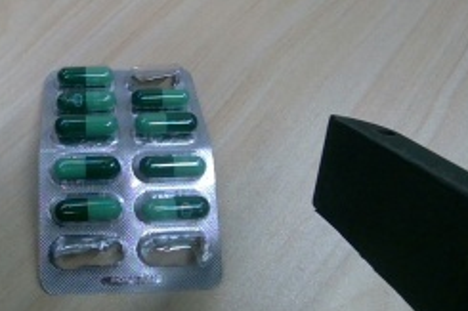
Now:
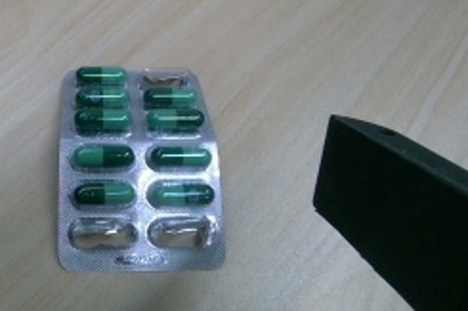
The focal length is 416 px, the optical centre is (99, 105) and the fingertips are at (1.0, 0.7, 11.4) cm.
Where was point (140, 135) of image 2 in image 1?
[128, 142]
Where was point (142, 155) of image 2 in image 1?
[129, 165]
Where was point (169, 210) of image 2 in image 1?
[159, 225]
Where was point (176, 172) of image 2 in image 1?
[167, 183]
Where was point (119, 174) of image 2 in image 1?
[104, 187]
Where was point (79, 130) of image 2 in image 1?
[60, 139]
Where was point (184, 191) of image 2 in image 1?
[175, 205]
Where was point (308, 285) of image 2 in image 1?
[314, 303]
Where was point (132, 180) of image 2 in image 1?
[119, 192]
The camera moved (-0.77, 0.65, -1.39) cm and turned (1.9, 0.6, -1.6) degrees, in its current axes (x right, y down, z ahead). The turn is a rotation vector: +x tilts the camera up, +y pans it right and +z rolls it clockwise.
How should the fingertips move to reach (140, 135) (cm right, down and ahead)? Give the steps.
Same point in image 1: (128, 142)
Lens distortion: small
Corrected for the turn = (128, 142) rotated by (-1.9, -0.6, 1.6) degrees = (122, 157)
Shift in y = 157 - 135 = 22 px
Pixels from centre = 157 - 105 = 52 px
Depth = (focal length * move down - pixels from centre * move ahead) / shift = (416 * 0.65 - 52 * (-1.39)) / 22 = (270.4 - (-72.28)) / 22 = 342.68 / 22 = 15.6 cm
Right of the camera = (x - centre x) * depth / focal length = (140 - 99) * 15.6 / 416 = 1.5 cm
Down from the camera = (y - centre y) * depth / focal length = (135 - 105) * 15.6 / 416 = 1.1 cm
Offset = (right, down, depth) - fingertips = (1.5, 1.1, 15.6) - (1.0, 0.7, 11.4) = (0.5, 0.4, 4.2) cm
Would closing now pinch that exact spot? no
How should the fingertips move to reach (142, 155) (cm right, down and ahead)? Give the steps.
Same point in image 1: (129, 165)
Lens distortion: small
Corrected for the turn = (129, 165) rotated by (-1.9, -0.6, 1.6) degrees = (123, 180)
Shift in y = 180 - 155 = 25 px
Pixels from centre = 180 - 105 = 75 px
Depth = (focal length * move down - pixels from centre * move ahead) / shift = (416 * 0.65 - 75 * (-1.39)) / 25 = (270.4 - (-104.25)) / 25 = 374.65 / 25 = 15.0 cm
Right of the camera = (x - centre x) * depth / focal length = (142 - 99) * 15.0 / 416 = 1.6 cm
Down from the camera = (y - centre y) * depth / focal length = (155 - 105) * 15.0 / 416 = 1.8 cm
Offset = (right, down, depth) - fingertips = (1.6, 1.8, 15.0) - (1.0, 0.7, 11.4) = (0.6, 1.1, 3.6) cm
Would closing now pinch that exact spot? no
